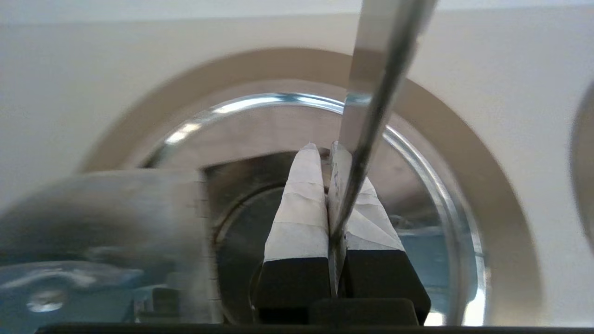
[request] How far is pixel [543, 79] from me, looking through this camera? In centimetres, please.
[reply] 23.8 cm
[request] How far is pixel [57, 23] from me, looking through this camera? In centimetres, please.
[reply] 26.6 cm
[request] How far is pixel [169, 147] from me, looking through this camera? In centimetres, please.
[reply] 22.1 cm
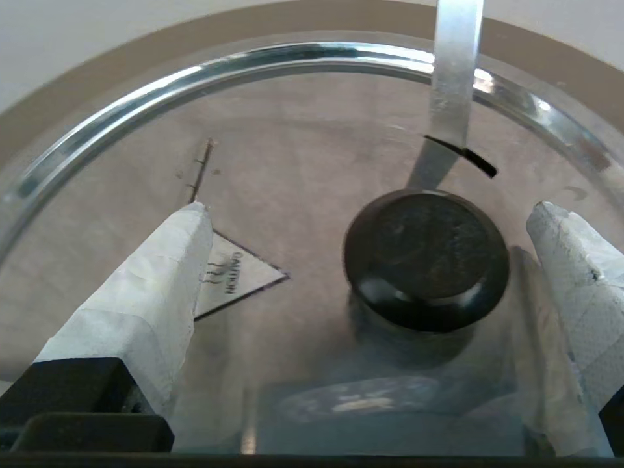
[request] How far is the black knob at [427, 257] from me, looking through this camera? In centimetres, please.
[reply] 10.8 cm
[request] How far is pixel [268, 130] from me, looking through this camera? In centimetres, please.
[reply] 17.3 cm
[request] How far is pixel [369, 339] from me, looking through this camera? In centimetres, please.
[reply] 12.2 cm
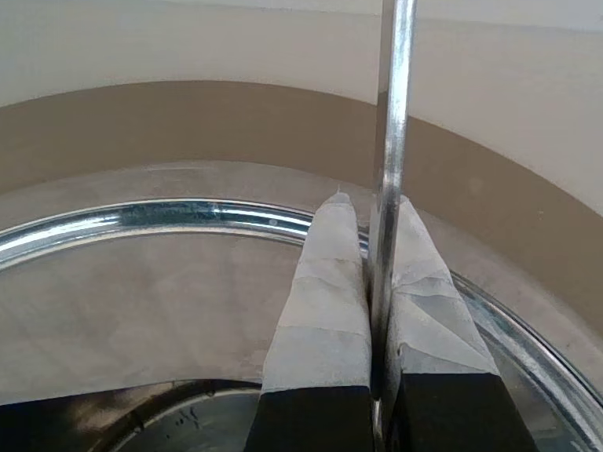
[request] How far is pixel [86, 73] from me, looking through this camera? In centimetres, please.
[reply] 17.2 cm
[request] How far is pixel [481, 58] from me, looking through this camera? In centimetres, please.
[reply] 17.8 cm
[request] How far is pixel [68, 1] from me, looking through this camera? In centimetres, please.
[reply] 18.5 cm
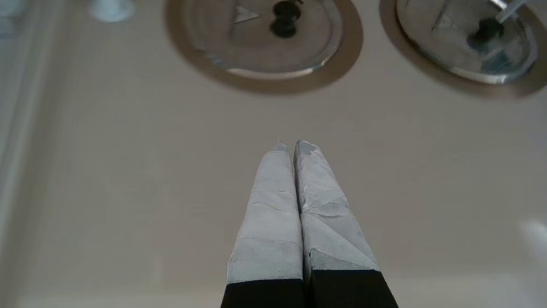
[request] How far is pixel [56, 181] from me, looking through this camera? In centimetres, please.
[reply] 39.1 cm
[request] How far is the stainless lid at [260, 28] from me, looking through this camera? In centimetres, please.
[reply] 55.7 cm
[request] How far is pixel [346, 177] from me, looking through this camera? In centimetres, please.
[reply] 45.2 cm
